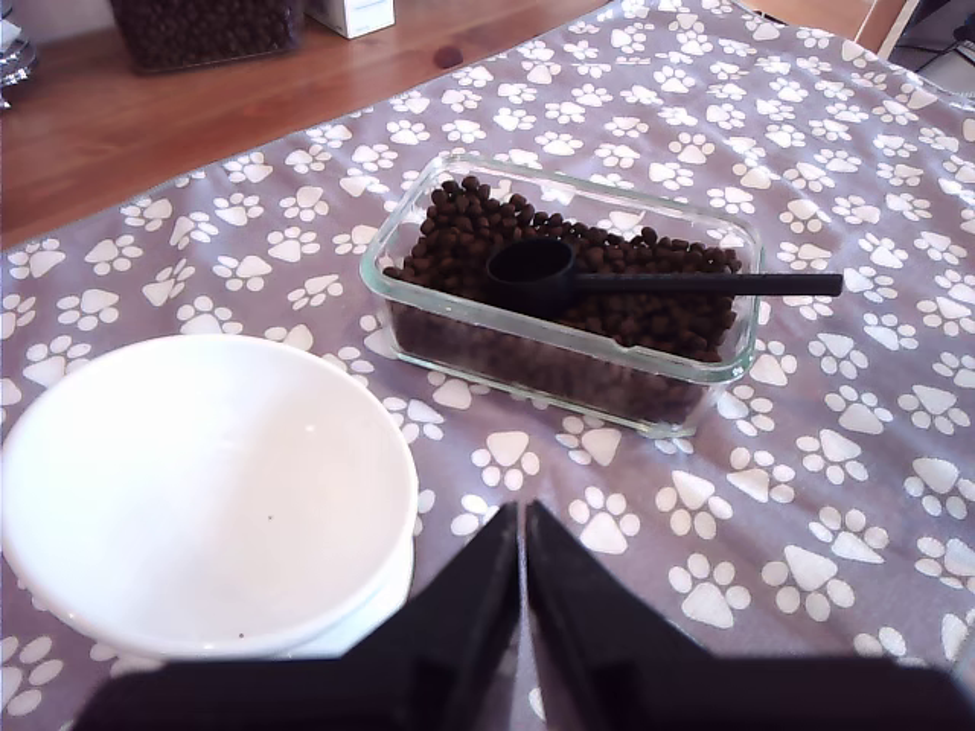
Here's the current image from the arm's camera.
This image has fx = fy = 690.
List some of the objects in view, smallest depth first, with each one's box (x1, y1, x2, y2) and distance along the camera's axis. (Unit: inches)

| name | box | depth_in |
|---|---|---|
| white bowl | [3, 335, 417, 658] | 10.3 |
| clear container of kibble | [361, 154, 763, 437] | 12.5 |
| paw print tablecloth | [0, 0, 975, 731] | 12.7 |
| black scoop | [488, 238, 842, 317] | 13.9 |

